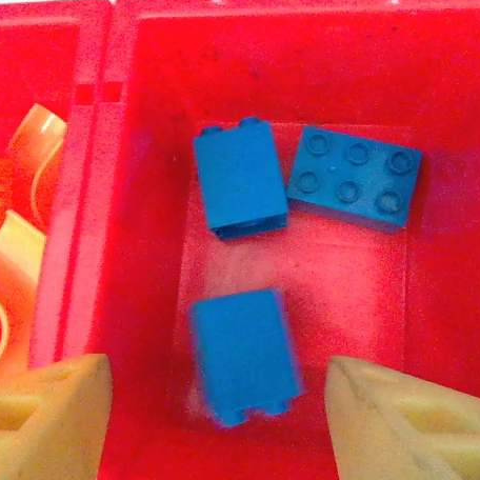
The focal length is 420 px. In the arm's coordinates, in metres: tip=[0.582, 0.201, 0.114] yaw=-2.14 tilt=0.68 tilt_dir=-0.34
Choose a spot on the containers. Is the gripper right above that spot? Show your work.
Containers: at (298, 0)
Where the gripper would land: (243, 353)
Error right in the picture ≈ 0.021 m
Error up in the picture ≈ 0.103 m
Picture right, in the arm's axes = (cos(yaw), sin(yaw)) = (cos(-2.14), sin(-2.14)) = (-0.539, -0.842)
Picture up, in the arm's axes = (-sin(yaw), cos(yaw)) = (0.842, -0.539)
Move = error right × picture right + error up × picture up = 0.021 × (-0.539, -0.842) + 0.103 × (0.842, -0.539) = (0.075, -0.073) m
New position = tip + move = (0.582, 0.201) + (0.075, -0.073) = (0.657, 0.128) m
Length of the move = √(0.075² + (-0.073)²) = 0.105 m
Lined up (within 0.02 m)? 0.105 ≥ 0.02, so no
